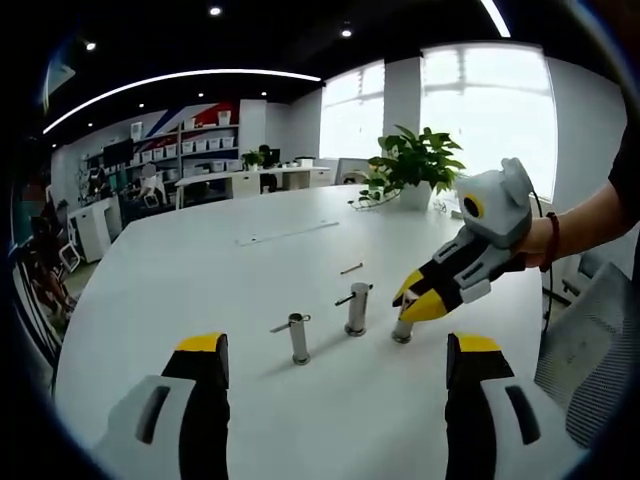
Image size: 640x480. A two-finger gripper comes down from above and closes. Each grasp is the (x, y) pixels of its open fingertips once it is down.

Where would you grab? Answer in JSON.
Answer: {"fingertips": [[270, 336], [311, 344]]}

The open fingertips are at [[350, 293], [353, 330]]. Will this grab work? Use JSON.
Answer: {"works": true}

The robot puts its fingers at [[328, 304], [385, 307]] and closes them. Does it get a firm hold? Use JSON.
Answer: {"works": true}

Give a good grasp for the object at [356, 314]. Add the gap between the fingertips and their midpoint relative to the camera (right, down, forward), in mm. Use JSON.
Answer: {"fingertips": [[320, 322], [378, 300]], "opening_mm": 77, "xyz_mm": [21, 75, 226]}

